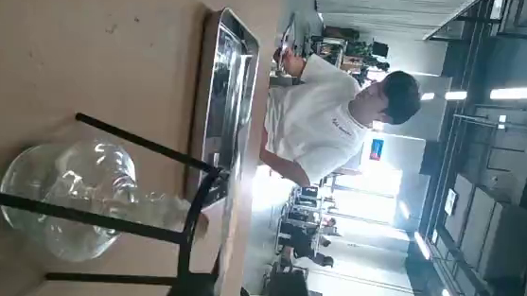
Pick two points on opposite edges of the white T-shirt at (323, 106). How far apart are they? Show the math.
Real span: about 46.6 cm
Edge pixels: (286, 159), (347, 73)
Apparent span = sqrt((347 - 286)^2 + (159 - 73)^2) = 105 px
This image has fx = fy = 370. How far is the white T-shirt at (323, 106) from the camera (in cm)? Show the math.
Distance from the camera = focal length * real span / apparent span = 370 * 46.6 / 105 = 164.2 cm
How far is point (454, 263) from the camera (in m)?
5.192
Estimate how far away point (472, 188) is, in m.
5.104
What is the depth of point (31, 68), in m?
0.219
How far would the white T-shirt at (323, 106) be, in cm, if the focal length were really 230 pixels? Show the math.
Distance from the camera = focal length * real span / apparent span = 230 * 46.6 / 105 = 102.1 cm
